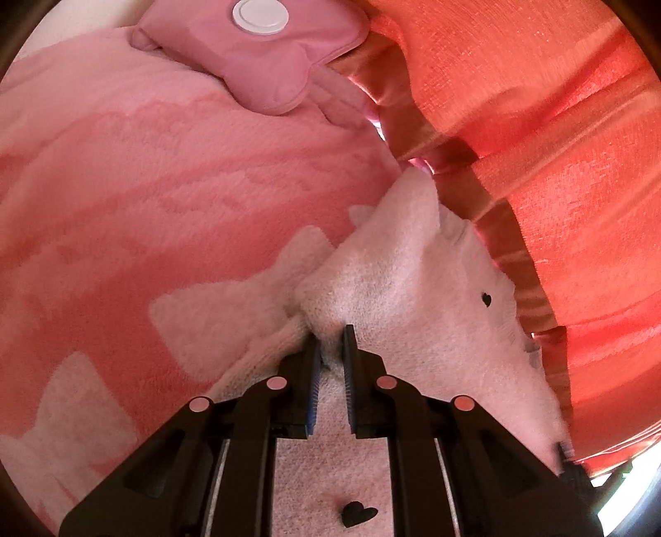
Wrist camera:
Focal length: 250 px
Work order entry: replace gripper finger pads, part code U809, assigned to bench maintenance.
In this photo, does point [434, 267] lie less than 100 mm from the point the shot was taken from? Return a boolean. False
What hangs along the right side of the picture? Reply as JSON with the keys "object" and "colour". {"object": "curtain-like fabric", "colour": "orange-red"}
I want the one farther from the camera, point [407, 425] or point [361, 145]. point [361, 145]
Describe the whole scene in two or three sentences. A black two-fingered gripper reaches in from the bottom toward a fluffy pale pink piece of fabric with small black hearts. Beneath and beside it is a soft pink cloth with pale bow shapes, and a shiny pink item with a round white cap lies at the top. Shiny orange-red fabric hangs on the right.
Compute the depth of point [425, 352] in camera coordinates. I need it in mm. Just the number. 168
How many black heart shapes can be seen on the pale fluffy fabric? Two black heart shapes can be seen.
Compare the depth of the pink patterned blanket at [144, 185] and the small fluffy pale-pink garment at [413, 289]; which is closer to the camera? pink patterned blanket
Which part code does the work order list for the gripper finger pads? Part code U809
